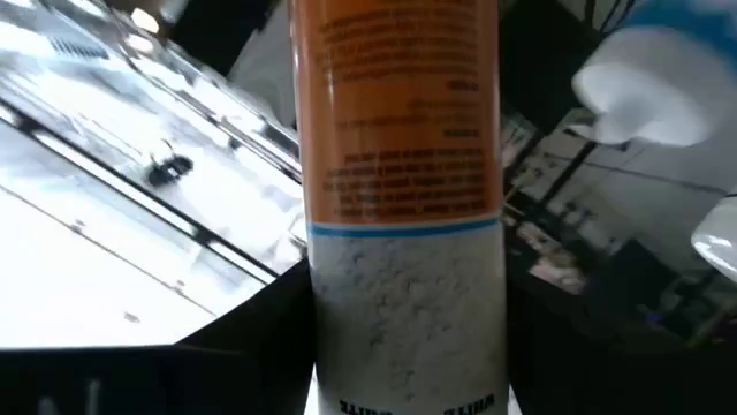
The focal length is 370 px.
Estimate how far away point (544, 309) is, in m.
0.07
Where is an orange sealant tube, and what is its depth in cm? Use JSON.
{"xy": [395, 57], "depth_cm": 7.4}
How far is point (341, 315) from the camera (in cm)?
7.9
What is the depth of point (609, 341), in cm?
6.0
